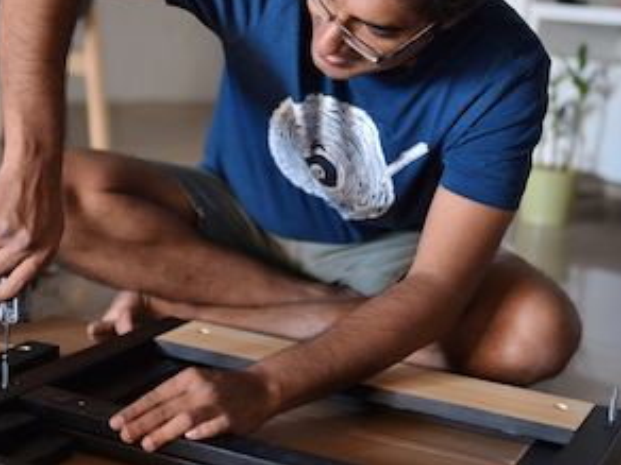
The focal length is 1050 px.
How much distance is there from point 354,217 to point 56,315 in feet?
1.52

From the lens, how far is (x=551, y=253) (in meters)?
2.38

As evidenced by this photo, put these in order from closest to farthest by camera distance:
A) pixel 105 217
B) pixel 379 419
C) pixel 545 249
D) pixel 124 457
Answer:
pixel 124 457 < pixel 379 419 < pixel 105 217 < pixel 545 249

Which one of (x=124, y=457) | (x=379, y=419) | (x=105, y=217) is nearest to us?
(x=124, y=457)

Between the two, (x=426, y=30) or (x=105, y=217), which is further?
(x=105, y=217)

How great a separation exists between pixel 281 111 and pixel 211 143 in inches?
11.1

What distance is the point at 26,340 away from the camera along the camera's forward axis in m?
1.21

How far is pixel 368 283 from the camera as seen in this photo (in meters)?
1.39

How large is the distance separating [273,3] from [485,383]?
1.58 ft

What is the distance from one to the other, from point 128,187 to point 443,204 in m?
0.50

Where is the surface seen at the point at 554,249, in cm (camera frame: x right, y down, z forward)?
(55, 4, 243)

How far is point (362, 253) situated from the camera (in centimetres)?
140

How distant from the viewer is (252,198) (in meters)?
1.45

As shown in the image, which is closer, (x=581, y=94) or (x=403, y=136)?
(x=403, y=136)

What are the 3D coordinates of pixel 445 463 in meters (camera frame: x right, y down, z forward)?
(0.13, 0.22, 1.01)

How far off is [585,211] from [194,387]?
7.55ft

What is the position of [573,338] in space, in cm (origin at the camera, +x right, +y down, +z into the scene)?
(32, 13, 130)

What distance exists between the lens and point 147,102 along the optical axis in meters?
4.18

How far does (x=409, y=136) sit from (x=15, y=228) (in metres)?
0.48

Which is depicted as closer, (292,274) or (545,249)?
(292,274)

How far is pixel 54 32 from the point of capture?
1.09 metres

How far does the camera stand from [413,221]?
1.39 metres

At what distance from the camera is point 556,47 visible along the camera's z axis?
293 cm
